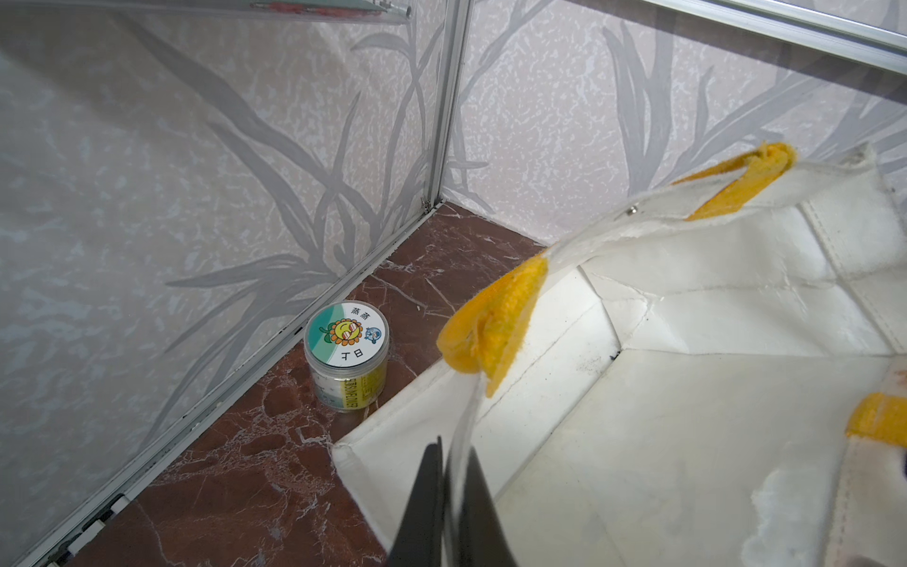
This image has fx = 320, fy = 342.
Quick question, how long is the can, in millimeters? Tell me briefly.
Lengthwise, the can comes in at around 109 mm.
